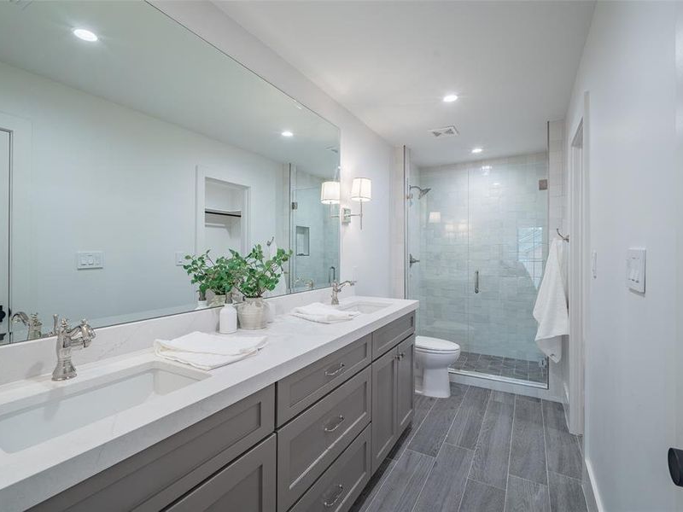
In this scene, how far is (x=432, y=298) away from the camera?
3.99 m

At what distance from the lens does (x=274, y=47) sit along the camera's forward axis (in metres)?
1.82

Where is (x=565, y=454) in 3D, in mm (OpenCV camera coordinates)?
(1407, 1245, 2063)

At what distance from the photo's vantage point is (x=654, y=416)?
2.65ft

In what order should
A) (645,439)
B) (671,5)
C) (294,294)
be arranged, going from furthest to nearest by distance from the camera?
1. (294,294)
2. (645,439)
3. (671,5)

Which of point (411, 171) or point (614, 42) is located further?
point (411, 171)

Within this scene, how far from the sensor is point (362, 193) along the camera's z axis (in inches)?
101

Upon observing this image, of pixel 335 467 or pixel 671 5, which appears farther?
pixel 335 467

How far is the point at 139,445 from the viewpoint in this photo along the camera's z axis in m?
0.67

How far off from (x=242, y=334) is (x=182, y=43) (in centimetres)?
127

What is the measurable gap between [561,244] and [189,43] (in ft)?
9.30

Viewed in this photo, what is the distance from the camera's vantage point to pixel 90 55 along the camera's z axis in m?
1.11

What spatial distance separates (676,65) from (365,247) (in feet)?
7.48

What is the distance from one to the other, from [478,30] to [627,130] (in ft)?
3.27

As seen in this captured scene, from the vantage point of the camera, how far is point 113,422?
69 cm

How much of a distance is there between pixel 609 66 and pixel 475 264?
273 cm

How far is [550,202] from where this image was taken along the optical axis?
2.81m

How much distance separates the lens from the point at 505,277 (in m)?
3.64

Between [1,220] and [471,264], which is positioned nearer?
[1,220]

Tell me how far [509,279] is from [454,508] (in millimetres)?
2572

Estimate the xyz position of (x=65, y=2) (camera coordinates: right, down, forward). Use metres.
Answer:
(-0.88, -0.81, 1.05)

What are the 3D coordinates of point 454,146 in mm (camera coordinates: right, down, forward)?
(1169, -1132, 3391)

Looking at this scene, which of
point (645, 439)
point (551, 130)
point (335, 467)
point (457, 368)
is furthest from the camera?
point (457, 368)
